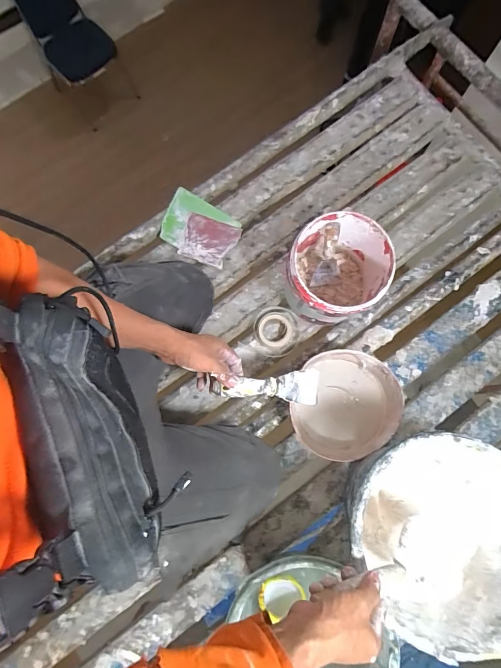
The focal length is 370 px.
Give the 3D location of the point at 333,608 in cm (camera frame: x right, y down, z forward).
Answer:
(8.8, 29.0, 39.3)

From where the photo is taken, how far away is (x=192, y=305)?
2.200 ft

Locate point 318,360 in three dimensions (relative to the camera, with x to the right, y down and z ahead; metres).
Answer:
(0.134, 0.052, 0.730)

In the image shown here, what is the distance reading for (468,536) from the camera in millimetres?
610

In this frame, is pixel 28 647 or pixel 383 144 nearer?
pixel 28 647

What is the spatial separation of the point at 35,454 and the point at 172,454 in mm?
321

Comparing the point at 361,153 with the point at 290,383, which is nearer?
the point at 290,383

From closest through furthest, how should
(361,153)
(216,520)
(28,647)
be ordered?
1. (216,520)
2. (28,647)
3. (361,153)

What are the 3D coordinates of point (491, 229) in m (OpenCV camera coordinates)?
(0.532, -0.231, 0.820)

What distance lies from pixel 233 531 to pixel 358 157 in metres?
0.836

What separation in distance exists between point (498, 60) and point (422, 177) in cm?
96.0

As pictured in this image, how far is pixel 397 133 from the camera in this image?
884mm

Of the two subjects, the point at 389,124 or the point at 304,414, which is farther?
the point at 389,124

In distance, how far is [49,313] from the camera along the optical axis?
293 millimetres

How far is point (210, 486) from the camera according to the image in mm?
561

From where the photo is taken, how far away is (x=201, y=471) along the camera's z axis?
565 millimetres

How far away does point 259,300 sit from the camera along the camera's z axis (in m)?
0.821

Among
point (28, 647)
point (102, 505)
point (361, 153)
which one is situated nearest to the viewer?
point (102, 505)

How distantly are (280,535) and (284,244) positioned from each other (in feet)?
1.987

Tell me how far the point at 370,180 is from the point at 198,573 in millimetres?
911

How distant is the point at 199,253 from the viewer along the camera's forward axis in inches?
32.57

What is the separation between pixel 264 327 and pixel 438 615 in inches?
22.05

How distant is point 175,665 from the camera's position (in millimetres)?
336
